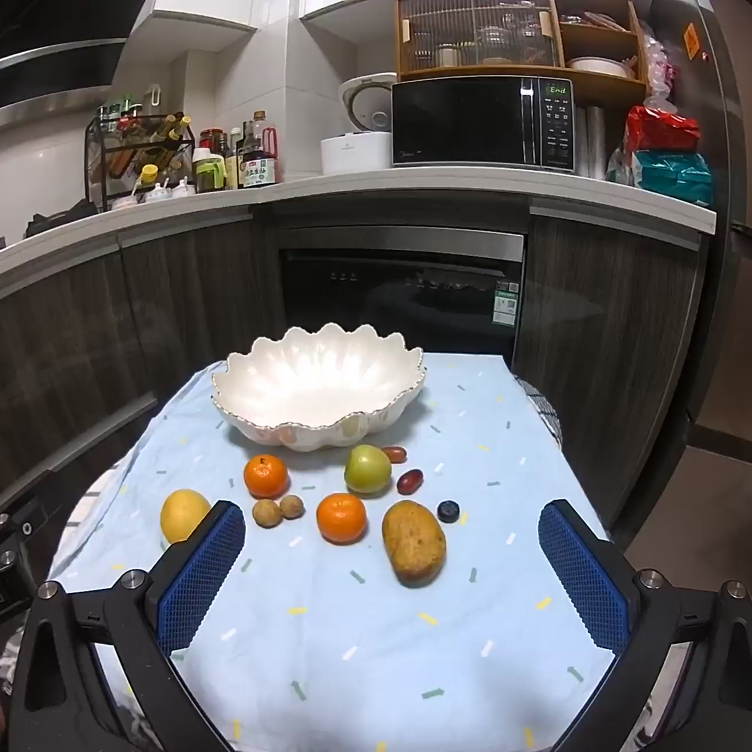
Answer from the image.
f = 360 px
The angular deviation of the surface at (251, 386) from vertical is 42 degrees.
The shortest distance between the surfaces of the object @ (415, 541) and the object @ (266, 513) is 0.100 m.
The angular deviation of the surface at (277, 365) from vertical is 41 degrees.
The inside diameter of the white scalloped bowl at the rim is 0.269 m.
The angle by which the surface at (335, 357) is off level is 46 degrees.
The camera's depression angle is 27 degrees.
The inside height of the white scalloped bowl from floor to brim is 0.064 m.
